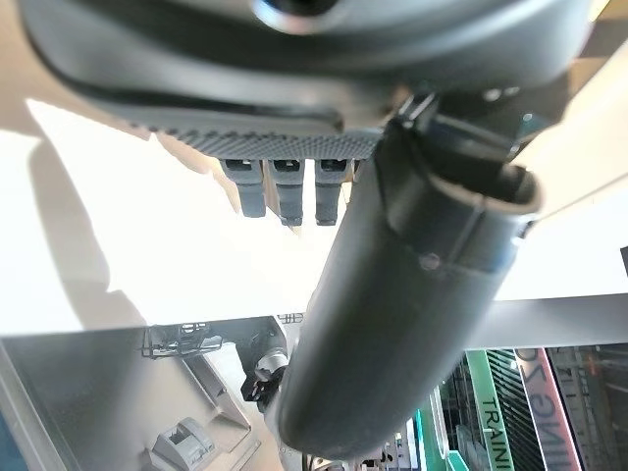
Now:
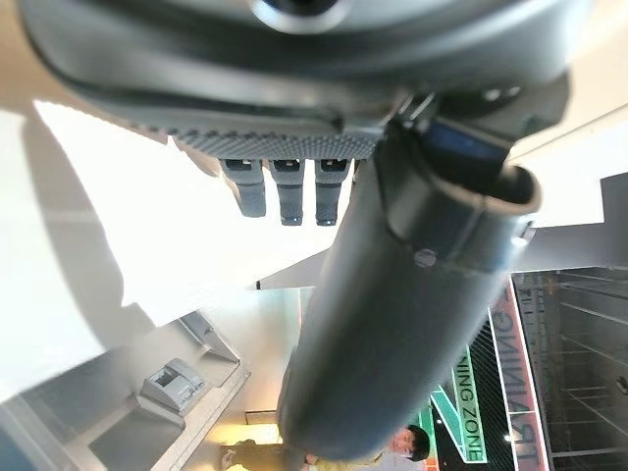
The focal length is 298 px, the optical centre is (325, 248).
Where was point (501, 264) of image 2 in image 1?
on the gripper
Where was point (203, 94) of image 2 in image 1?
on the gripper
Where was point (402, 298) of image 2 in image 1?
on the gripper
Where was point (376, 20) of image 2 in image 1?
on the gripper
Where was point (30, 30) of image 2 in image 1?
on the gripper
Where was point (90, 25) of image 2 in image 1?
on the gripper
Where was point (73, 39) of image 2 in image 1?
on the gripper
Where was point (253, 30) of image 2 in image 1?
on the gripper
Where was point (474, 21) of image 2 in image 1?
on the gripper
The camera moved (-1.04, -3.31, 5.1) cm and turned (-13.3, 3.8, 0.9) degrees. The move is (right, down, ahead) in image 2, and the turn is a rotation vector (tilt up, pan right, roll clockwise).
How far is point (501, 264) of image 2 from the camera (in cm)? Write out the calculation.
In image 1: it moves with the camera, so can't triangulate
Estimated depth ≈ 5.7 cm
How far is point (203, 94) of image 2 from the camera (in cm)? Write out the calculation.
In image 1: it moves with the camera, so can't triangulate
Estimated depth ≈ 5.0 cm
